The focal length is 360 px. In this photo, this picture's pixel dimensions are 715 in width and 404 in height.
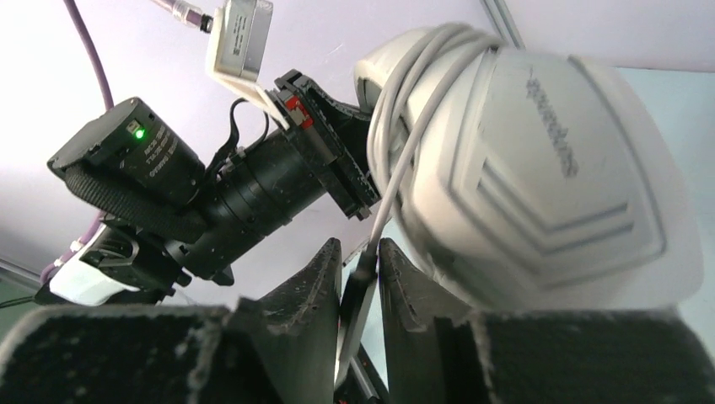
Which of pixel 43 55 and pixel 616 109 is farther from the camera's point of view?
pixel 43 55

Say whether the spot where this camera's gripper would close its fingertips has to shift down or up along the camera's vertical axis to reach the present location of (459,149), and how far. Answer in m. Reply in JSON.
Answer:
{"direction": "up", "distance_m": 0.036}

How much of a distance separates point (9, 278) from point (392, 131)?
2.845ft

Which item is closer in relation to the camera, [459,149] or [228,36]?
[459,149]

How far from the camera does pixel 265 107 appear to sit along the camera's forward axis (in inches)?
7.95

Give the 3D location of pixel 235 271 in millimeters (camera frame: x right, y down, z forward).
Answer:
(-280, 155, 812)

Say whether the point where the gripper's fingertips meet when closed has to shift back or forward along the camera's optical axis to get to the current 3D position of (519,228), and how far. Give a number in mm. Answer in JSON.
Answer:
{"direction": "back", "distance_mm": 33}

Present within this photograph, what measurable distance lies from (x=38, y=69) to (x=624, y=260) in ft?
2.544

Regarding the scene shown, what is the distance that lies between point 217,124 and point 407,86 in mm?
615

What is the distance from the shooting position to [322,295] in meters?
0.098

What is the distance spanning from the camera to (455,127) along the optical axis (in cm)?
12.3

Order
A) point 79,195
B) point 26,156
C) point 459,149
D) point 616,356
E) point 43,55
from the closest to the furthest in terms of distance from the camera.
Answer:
point 616,356 < point 459,149 < point 79,195 < point 43,55 < point 26,156

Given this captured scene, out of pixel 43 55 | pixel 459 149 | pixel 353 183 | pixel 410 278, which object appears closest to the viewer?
pixel 410 278

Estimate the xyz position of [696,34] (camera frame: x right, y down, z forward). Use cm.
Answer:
(49.7, -25.0, 53.3)

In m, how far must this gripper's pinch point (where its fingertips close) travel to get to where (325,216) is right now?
0.700

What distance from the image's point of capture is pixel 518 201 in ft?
0.380

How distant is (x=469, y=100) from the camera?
126mm

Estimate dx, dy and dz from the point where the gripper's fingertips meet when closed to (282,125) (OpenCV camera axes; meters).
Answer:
(-0.046, -0.063, 0.065)

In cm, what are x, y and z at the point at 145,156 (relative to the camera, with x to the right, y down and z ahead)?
(-11.3, -2.4, 18.9)

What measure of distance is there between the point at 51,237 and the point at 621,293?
2.834 ft

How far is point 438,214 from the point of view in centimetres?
12.5

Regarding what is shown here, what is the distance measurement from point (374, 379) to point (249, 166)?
1.639 feet

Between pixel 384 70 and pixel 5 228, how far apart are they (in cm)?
80.2

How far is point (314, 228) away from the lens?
0.848 metres

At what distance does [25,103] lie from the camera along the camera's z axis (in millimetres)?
575

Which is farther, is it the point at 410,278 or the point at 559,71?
the point at 559,71

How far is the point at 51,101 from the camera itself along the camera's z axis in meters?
0.586
